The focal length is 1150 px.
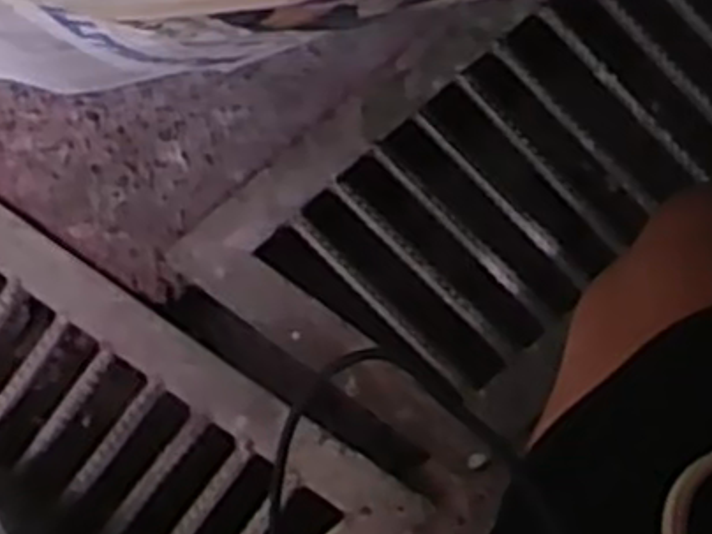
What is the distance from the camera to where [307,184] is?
1.01 meters

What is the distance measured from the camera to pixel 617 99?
100.2 centimetres

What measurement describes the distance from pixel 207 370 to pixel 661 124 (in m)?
0.45

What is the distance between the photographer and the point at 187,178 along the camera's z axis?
1.03 m

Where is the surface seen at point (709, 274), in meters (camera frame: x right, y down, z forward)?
(0.217, 0.004, 0.689)

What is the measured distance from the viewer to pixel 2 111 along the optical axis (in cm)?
105.3

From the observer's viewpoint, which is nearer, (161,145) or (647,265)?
(647,265)

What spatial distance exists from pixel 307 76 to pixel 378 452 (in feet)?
1.10

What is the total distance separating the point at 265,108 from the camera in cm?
102.5

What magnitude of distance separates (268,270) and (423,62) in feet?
0.75

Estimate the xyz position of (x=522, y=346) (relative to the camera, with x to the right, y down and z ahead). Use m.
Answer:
(0.144, 0.069, 0.988)

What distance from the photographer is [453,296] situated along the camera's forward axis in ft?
3.29

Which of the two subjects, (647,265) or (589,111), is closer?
(647,265)

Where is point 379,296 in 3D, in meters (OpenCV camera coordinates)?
(0.021, 0.026, 1.010)

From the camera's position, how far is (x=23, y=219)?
1.03 metres

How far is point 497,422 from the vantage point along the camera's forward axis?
0.99 m

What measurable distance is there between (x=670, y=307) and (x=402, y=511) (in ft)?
1.27

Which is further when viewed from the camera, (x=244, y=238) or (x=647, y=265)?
(x=244, y=238)

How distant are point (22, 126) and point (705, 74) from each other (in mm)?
606

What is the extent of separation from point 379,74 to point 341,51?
0.133 feet

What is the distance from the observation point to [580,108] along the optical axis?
3.316 feet
